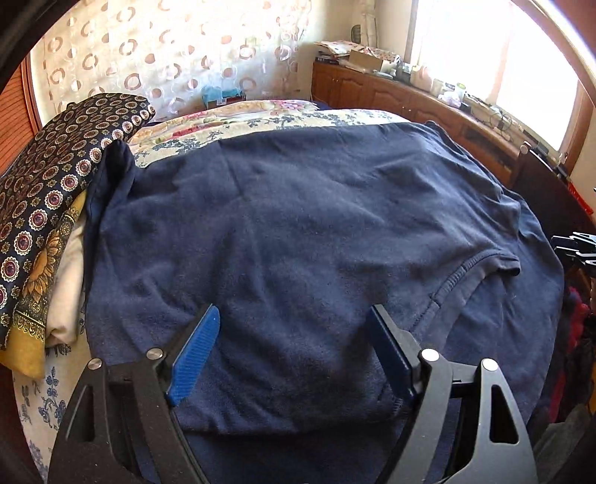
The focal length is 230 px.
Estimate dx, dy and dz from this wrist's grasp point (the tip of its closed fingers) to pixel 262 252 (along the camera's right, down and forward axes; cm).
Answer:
(-1.8, -3.3, 0.8)

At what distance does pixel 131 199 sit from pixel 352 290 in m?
0.181

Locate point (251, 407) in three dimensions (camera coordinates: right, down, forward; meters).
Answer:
(-0.018, 0.071, 0.085)

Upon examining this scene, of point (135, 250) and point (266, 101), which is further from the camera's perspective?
point (266, 101)

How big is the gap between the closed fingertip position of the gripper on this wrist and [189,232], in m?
0.082

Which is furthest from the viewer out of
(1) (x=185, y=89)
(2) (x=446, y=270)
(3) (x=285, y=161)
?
(1) (x=185, y=89)

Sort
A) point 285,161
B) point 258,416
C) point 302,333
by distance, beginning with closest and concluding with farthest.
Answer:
point 258,416 → point 302,333 → point 285,161

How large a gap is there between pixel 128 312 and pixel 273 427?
95mm

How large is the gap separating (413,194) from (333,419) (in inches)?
7.43

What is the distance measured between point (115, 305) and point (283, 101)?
1437 mm

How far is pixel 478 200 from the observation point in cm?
20.2

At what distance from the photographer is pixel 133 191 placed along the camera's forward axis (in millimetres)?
157

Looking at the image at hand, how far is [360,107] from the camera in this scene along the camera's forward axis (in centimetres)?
141.7

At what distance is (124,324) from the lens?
9.5 cm

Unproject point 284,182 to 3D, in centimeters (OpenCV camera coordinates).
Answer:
(-0.7, -5.4, 18.3)

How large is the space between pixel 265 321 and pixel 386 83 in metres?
1.652

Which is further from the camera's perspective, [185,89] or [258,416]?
[185,89]

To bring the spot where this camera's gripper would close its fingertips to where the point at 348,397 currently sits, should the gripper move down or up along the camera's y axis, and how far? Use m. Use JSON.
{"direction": "down", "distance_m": 0.036}

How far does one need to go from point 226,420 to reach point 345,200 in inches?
6.68

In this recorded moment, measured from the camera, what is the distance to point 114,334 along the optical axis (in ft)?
0.293

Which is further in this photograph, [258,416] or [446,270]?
[446,270]

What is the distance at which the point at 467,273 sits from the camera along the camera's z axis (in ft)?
0.462

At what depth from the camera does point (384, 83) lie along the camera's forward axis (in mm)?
1149

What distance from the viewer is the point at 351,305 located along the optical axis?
0.123 m

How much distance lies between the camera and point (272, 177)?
18.7 cm

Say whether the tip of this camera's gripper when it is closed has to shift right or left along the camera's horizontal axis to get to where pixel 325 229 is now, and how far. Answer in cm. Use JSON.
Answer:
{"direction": "right", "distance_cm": 2.3}

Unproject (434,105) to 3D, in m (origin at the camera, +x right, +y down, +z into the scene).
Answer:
(0.809, -0.819, 0.928)
